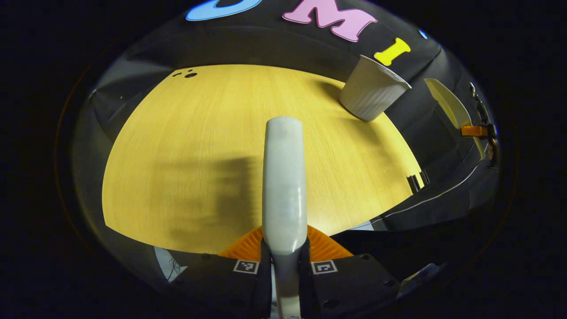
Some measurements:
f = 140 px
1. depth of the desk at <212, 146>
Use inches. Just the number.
9.4
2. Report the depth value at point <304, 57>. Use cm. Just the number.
45.5
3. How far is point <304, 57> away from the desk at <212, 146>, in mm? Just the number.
579
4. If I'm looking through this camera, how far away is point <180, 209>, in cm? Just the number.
16.7
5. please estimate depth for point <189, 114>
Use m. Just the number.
0.261
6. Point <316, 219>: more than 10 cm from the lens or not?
yes
